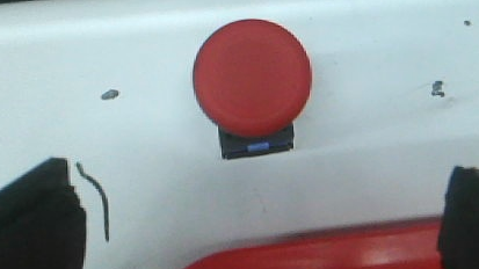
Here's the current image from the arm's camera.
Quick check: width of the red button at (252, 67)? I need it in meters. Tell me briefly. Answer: It's about 0.038 m across.
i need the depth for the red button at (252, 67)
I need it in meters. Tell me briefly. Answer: It's about 0.183 m away.
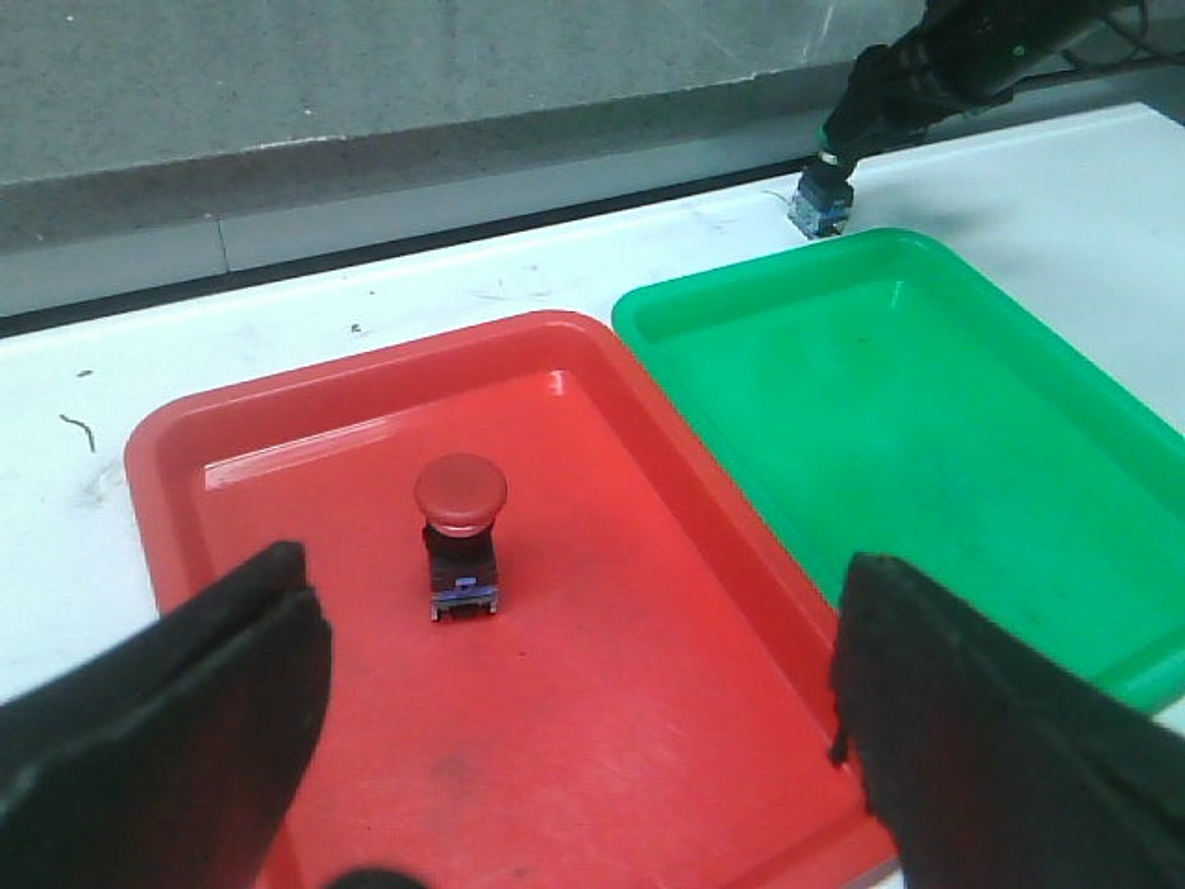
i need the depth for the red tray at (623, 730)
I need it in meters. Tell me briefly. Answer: It's about 0.385 m away.
